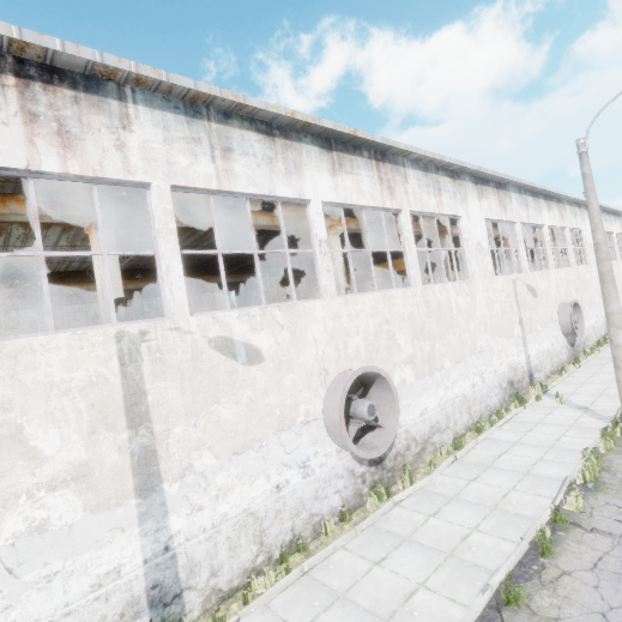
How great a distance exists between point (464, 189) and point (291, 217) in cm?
765

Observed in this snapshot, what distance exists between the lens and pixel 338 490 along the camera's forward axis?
30.9 feet

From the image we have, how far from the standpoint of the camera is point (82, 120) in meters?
6.66

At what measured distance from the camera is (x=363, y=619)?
632 cm

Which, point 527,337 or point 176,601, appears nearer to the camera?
point 176,601

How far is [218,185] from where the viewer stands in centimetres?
826

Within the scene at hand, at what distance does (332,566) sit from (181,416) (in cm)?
428

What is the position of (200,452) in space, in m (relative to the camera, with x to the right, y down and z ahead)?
(-2.08, 2.67, 7.33)

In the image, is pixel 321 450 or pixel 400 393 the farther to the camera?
pixel 400 393

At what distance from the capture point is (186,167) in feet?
25.7

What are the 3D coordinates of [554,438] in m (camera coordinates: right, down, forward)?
(7.64, 3.97, 12.01)

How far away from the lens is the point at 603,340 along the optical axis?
2661 cm

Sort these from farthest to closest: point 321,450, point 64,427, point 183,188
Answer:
point 321,450
point 183,188
point 64,427

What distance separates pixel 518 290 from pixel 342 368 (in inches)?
487

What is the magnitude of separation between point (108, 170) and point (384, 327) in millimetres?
7873

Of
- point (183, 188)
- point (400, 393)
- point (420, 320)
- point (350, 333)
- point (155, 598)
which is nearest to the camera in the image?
point (155, 598)

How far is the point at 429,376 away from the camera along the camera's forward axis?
12480 millimetres

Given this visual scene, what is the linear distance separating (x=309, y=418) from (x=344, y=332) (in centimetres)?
244

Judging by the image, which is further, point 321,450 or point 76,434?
point 321,450

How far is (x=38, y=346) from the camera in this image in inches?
233

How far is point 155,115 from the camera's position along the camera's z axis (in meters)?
7.52

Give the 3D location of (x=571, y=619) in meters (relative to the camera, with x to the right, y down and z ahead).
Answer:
(3.81, 4.51, 5.65)

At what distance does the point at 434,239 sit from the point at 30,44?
17743mm
